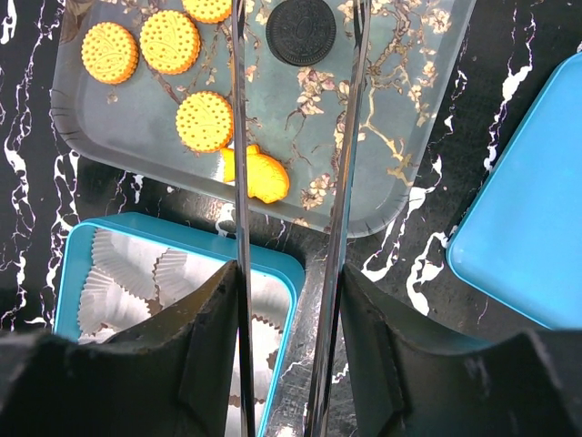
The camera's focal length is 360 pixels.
If you flipped this picture across its vertical axis, on which side of the blue lid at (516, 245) would the black round cookie at (300, 25) be: right or left? -> right
If the robot pushed the fish-shaped cookie at (267, 177) sideways toward the blue lid, would it push to the left or right, as seen by the camera? -> right
